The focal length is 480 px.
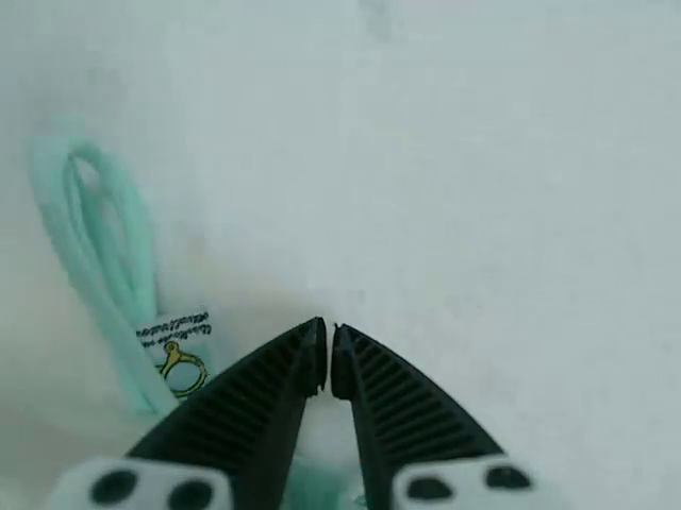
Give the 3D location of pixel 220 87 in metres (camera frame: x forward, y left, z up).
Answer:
(0.147, 0.040, 0.051)

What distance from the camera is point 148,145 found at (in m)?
0.15

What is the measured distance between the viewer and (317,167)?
14.7cm

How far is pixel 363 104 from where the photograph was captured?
14.5 cm

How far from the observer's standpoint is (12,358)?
154 mm

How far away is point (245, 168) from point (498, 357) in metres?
0.10

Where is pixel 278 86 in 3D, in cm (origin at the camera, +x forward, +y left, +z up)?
(14.6, 2.2, 5.1)

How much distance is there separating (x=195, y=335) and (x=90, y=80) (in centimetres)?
8.7

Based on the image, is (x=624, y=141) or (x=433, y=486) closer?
(x=433, y=486)

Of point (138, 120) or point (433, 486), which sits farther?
point (138, 120)

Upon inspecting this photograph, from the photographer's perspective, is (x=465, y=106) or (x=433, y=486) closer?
(x=433, y=486)

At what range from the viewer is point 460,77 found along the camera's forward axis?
14.4 centimetres

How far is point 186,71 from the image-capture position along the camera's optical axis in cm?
14.8

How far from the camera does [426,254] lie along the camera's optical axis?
149mm

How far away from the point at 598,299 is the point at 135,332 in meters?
0.14

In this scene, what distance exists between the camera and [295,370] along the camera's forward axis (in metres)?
0.11

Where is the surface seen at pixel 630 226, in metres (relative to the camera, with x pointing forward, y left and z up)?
(0.146, -0.085, 0.009)

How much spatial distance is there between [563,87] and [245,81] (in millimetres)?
96

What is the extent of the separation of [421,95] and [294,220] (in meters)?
0.05

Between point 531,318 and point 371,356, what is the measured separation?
62 mm

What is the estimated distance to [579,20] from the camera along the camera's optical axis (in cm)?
14.3
